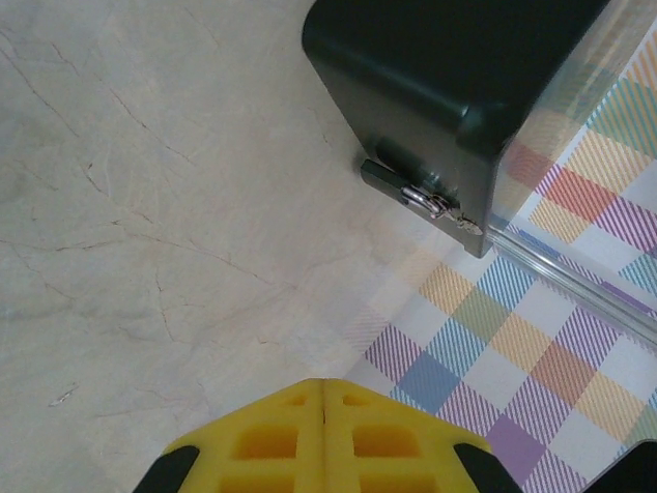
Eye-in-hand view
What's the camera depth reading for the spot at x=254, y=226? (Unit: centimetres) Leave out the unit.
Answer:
21
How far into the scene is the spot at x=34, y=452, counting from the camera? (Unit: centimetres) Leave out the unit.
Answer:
18
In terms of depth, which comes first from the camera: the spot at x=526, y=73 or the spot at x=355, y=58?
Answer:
spot at x=526, y=73
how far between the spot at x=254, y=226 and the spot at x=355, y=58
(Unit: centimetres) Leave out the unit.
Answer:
10
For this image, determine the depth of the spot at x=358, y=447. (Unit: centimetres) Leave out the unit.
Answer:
7
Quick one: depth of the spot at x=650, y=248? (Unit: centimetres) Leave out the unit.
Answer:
64
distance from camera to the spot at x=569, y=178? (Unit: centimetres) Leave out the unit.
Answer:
65
